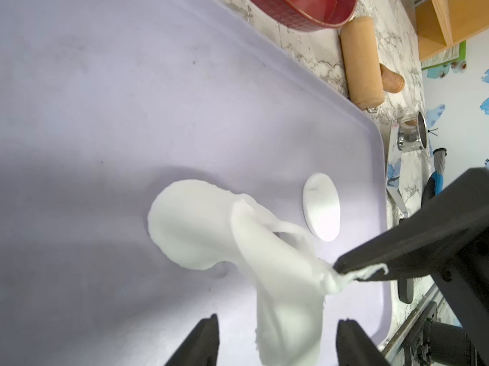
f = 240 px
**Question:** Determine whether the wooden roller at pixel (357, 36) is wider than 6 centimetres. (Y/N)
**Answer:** N

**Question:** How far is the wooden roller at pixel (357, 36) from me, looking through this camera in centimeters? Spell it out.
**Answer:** twenty-nine centimetres

